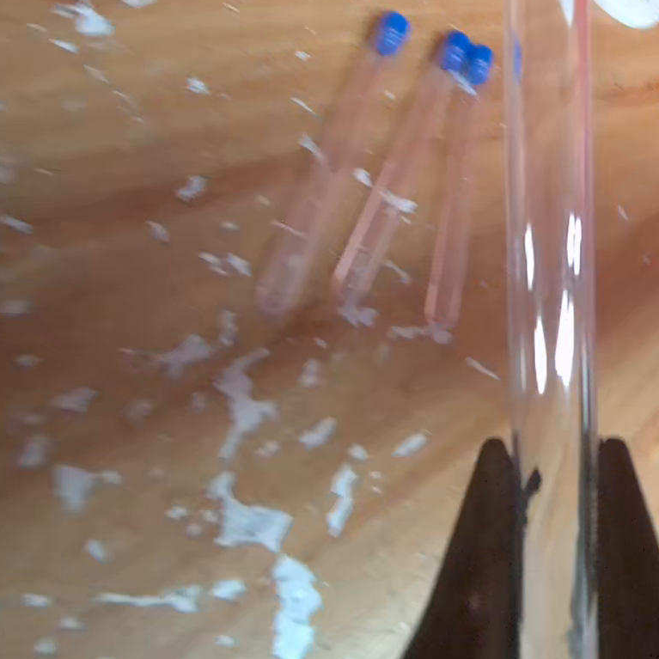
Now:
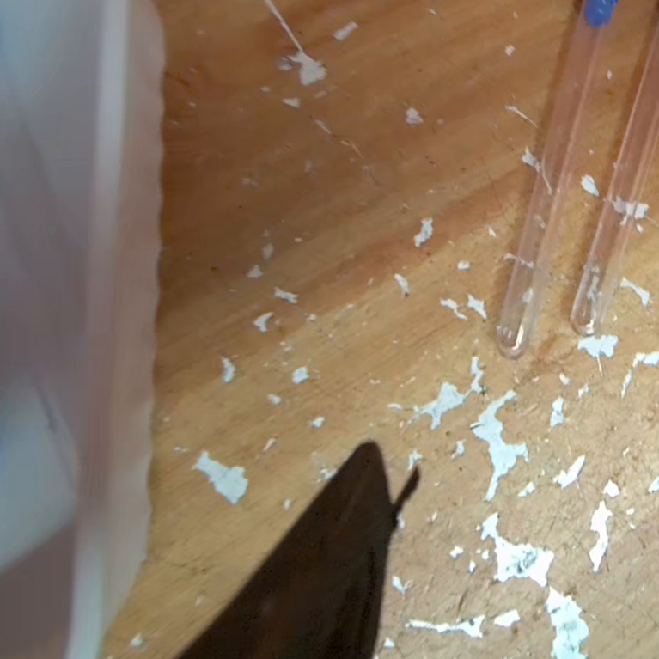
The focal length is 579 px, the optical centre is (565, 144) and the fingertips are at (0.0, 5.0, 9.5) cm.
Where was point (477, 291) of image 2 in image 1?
[241, 251]
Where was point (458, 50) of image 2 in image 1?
[252, 43]
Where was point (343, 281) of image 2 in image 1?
[89, 219]
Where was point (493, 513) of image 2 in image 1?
[226, 471]
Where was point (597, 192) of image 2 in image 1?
[369, 183]
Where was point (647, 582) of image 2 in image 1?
[386, 547]
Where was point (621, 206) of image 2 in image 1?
[391, 199]
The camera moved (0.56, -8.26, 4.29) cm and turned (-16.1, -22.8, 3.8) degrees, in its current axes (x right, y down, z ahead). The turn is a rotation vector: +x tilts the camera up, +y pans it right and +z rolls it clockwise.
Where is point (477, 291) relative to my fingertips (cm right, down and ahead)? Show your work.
Match in image 1: (241, 251)
Lens distortion: small
Corrected for the turn = (241, 251) rotated by (16.1, 22.8, -3.8) degrees = (505, 93)
Disparity in y = 93 - 291 = -198 px
Pixels from centre = 93 - 144 = -51 px
Depth = (focal length · move down - pixels from centre · move ahead) / disparity = (579 · (-8.26) - (-51) · 4.29) / (-198) = (-4782.54 - (-218.79)) / (-198) = -4563.75 / (-198) = 23.0 cm
Right of the camera ≈ -3.5 cm
Down from the camera ≈ 5.5 cm
From the fingertips = (right, down, depth) - fingertips = (-3.5, 5.5, 23.0) - (0.0, 5.0, 9.5) = (-3.5, 0.5, 13.5) cm
Would closing now pinch that exact spot? no
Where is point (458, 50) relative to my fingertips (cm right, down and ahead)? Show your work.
Match in image 1: (252, 43)
Lens distortion: small
Corrected for the turn = (252, 43) rotated by (16.1, 22.8, -3.8) degrees = (485, -101)
Disparity in y = -101 - 50 = -151 px
Pixels from centre = -101 - 144 = -245 px
Depth = (focal length · move down - pixels from centre · move ahead) / disparity = (579 · (-8.26) - (-245) · 4.29) / (-151) = (-4782.54 - (-1051.05)) / (-151) = -3731.49 / (-151) = 24.7 cm
Right of the camera ≈ -4.6 cm
Down from the camera ≈ -3.8 cm
From the fingertips = (right, down, depth) - fingertips = (-4.6, -3.8, 24.7) - (0.0, 5.0, 9.5) = (-4.6, -8.8, 15.2) cm
Would closing now pinch that exact spot? no
